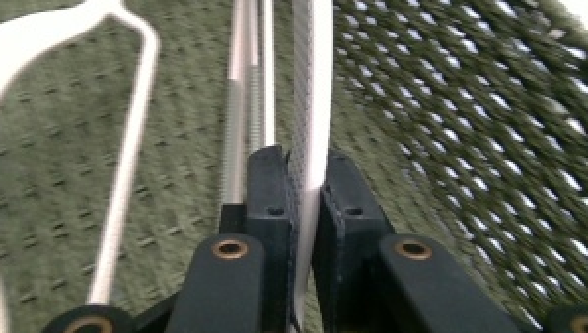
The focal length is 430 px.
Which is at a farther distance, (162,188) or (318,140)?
(162,188)

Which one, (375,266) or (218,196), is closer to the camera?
(375,266)

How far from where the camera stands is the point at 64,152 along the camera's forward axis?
0.668 feet

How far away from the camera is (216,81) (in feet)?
0.809

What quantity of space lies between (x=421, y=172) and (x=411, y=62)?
0.064 m

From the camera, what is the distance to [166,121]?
0.743 ft

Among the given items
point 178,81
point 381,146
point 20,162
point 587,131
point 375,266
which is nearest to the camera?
point 375,266

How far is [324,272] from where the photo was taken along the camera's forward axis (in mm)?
85

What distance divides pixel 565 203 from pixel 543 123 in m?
0.036

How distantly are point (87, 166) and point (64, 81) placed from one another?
0.053m

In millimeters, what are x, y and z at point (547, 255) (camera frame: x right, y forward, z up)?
(114, 206, -40)

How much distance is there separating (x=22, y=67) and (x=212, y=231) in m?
0.109

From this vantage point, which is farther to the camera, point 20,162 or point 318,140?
point 20,162

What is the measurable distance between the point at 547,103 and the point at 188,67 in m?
0.178

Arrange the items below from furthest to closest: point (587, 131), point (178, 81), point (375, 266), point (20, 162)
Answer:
point (178, 81), point (20, 162), point (587, 131), point (375, 266)

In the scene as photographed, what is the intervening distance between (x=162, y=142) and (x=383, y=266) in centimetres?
17.4

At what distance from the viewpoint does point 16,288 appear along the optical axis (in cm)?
17.2

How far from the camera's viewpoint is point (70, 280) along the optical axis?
18.0cm

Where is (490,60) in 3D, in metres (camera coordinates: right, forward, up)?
(0.083, 0.190, 0.046)

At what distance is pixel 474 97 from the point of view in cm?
20.5

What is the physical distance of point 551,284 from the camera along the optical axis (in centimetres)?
21.1

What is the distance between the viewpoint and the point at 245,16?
0.884 feet

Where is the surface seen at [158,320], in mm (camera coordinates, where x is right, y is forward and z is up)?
(-22, 67, -25)
